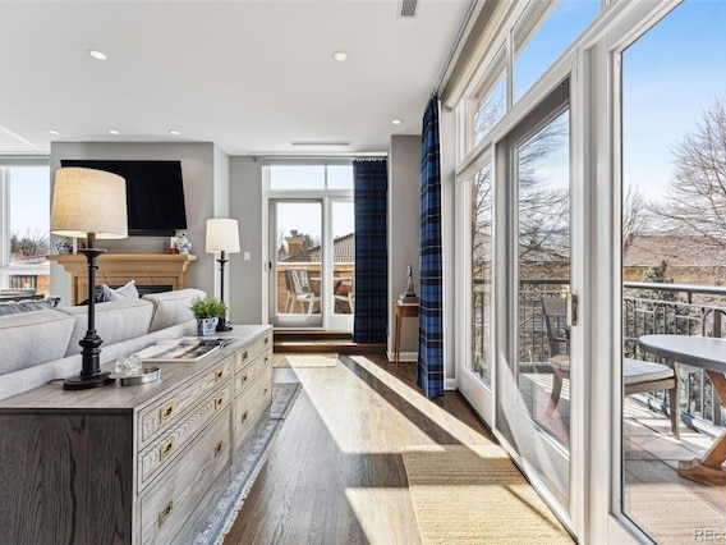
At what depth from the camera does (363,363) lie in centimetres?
454

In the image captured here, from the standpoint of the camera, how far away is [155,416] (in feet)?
4.27

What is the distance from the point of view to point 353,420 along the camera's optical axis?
2846 mm

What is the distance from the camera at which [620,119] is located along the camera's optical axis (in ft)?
4.49

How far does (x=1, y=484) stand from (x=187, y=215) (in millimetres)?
4251

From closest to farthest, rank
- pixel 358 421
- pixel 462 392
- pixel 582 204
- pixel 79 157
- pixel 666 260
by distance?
pixel 666 260, pixel 582 204, pixel 358 421, pixel 462 392, pixel 79 157

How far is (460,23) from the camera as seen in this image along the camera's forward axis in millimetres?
2545

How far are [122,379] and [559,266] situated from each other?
6.20 feet

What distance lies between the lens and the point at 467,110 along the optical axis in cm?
332

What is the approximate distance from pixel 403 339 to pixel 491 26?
3.33 metres

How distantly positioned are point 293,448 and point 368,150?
157 inches

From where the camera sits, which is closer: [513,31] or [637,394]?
[637,394]

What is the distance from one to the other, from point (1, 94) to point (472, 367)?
16.5ft

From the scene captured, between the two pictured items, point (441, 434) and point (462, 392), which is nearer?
point (441, 434)

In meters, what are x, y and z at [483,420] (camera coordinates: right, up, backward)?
(0.88, -1.08, -2.78)

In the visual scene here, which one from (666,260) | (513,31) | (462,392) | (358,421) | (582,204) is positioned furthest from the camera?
(462,392)

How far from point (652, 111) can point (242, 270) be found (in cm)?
503

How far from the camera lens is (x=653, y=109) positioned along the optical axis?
4.05 ft

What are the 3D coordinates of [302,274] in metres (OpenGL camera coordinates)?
(-0.89, -0.03, -5.64)

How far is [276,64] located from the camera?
3.06 meters

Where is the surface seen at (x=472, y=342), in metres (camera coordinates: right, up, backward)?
(0.94, -0.60, -3.27)

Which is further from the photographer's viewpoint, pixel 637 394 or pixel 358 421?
pixel 358 421

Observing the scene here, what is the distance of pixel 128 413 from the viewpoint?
3.87 feet
